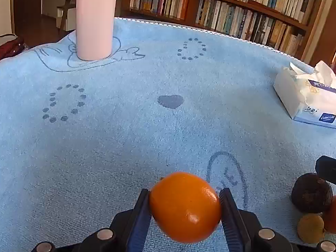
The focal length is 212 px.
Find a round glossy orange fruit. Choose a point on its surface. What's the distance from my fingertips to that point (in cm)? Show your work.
Where the fingertips would meet: pixel (184, 194), depth ≈ 13.1 cm
Round glossy orange fruit: pixel (185, 207), depth ≈ 10.0 cm
Ahead = object depth - fingertip depth = 10.0 - 13.1 = -3.1 cm
Right of the fingertips ≈ 0.0 cm
Down from the fingertips ≈ -0.2 cm
Distance = sqrt(ahead^2 + right^2 + down^2) = sqrt((-3.1)^2 + 0.0^2 + (-0.2)^2) = 3.1 cm
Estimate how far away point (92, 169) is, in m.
0.166
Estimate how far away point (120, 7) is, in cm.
165.4
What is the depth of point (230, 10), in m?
1.170
